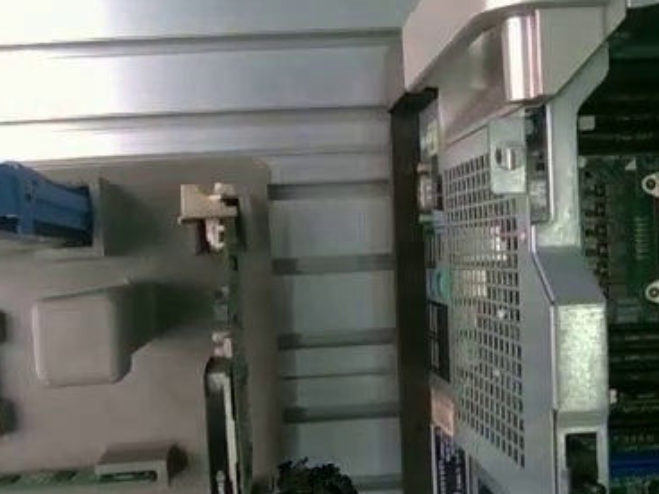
Compute the depth of the gpu at (224,387) in camera coordinates. Answer in a sentence.
=> The gpu at (224,387) lies at roughly 29.1 centimeters from the camera.
What's the front-to-back distance from point (219,408) to point (654,373), relative to the camera? Answer in a sentence.
=> In this image, point (654,373) is behind point (219,408) by roughly 8.2 centimeters.
Tell me the distance between the camera and point (197,475). Answer in a sentence.
=> Relative to the camera, point (197,475) sits at a depth of 36.3 centimeters.
Find the distance between point (147,124) and the camera. Answer in a sentence.
=> The image puts point (147,124) at a depth of 36.9 centimeters.
What is the depth value of point (339,181)? Answer in a sentence.
=> Point (339,181) is at a depth of 37.9 centimeters.
Point (622,172): more than 70 centimeters from the lens or not?
=> No
